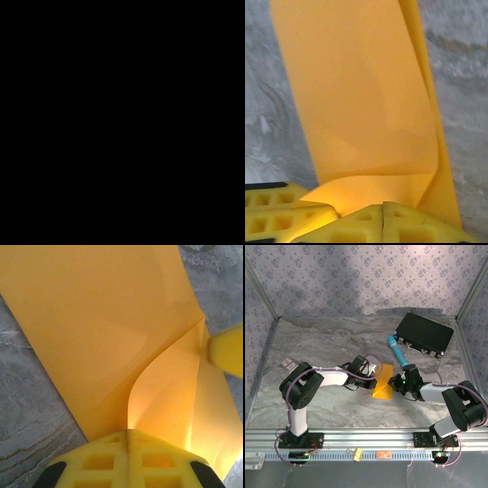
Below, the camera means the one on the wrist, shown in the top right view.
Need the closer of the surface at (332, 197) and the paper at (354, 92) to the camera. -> paper at (354, 92)
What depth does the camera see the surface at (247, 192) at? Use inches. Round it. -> 6
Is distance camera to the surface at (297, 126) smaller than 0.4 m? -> Yes
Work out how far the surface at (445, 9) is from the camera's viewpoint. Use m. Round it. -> 0.07
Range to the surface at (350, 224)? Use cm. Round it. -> 7
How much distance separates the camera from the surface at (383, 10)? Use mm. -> 93
